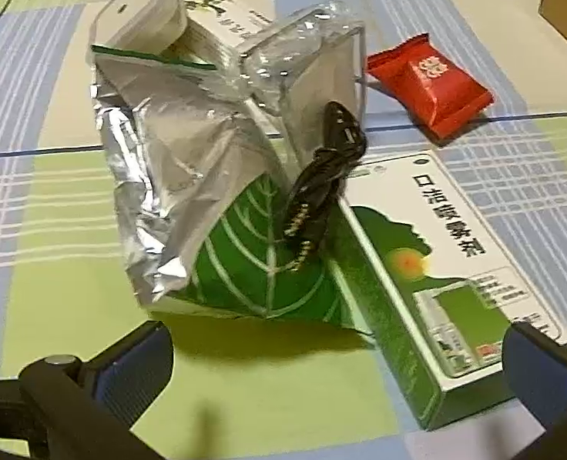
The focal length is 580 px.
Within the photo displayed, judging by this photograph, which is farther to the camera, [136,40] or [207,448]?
[136,40]

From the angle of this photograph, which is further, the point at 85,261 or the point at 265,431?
the point at 85,261

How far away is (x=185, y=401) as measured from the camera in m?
0.195

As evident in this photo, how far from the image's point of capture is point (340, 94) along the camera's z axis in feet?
0.840

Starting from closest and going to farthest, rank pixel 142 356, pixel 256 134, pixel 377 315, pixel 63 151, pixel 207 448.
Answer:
pixel 142 356
pixel 207 448
pixel 377 315
pixel 256 134
pixel 63 151

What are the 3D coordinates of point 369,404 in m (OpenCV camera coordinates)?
(0.029, 0.062, 0.196)

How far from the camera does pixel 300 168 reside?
0.236m

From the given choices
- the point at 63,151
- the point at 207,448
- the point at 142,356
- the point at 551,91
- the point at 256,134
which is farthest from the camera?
the point at 551,91

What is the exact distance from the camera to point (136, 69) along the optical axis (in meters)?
0.267

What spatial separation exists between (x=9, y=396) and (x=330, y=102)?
194mm

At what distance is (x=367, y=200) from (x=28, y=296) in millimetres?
145

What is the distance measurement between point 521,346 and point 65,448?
0.098m

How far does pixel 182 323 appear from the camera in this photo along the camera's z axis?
217mm

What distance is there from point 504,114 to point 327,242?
158 millimetres

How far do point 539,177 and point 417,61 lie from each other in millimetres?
93

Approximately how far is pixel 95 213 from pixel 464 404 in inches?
6.98

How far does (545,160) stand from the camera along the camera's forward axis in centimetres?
29.2

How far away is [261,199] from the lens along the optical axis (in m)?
0.215

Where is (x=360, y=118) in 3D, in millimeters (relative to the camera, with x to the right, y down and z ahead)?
(37, -54, 274)

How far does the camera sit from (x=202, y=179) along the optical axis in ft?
0.700

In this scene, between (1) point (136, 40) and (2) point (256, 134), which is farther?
(1) point (136, 40)

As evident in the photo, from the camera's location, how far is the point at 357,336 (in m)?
0.215

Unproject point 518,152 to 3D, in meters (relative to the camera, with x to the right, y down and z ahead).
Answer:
(0.128, -0.042, 0.295)
